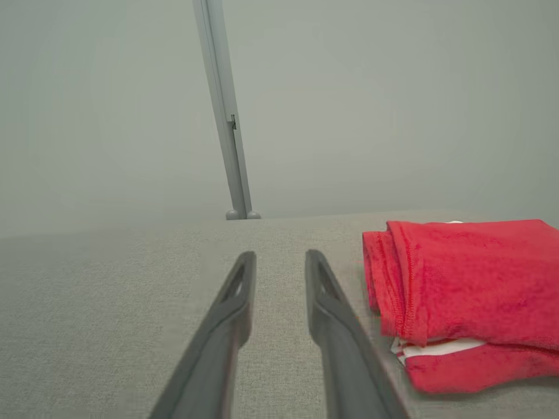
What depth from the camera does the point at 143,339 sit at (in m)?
0.266

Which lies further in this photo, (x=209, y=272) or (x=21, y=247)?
(x=21, y=247)

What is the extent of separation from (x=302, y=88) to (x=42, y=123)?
703 mm

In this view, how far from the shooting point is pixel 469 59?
0.631 m

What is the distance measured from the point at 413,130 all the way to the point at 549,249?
1.666 ft

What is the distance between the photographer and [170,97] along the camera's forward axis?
2.390 ft

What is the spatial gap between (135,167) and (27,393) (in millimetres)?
672

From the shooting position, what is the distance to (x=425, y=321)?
0.217 metres

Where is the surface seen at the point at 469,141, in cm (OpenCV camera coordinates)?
(45.2, -16.2, 69.8)

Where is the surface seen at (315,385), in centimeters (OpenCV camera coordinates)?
(2.8, 14.0, 21.7)

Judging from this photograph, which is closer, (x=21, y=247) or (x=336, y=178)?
(x=21, y=247)

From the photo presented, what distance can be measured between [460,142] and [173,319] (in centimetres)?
73.7

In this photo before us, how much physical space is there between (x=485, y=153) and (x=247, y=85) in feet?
1.956

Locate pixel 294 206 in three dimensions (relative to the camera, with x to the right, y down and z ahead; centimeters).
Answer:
(3.8, -0.7, 81.0)

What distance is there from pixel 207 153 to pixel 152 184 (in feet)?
0.630

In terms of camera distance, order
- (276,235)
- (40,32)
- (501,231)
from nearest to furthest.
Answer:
(501,231) < (276,235) < (40,32)

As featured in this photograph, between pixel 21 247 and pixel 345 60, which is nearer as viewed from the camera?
pixel 21 247

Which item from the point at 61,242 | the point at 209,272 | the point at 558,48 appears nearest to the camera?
the point at 209,272

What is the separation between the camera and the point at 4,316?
31.3cm

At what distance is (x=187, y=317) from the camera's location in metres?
0.288

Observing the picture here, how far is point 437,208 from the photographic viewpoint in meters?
0.773

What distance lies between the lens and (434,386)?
0.196 m

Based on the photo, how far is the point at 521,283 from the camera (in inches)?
8.99
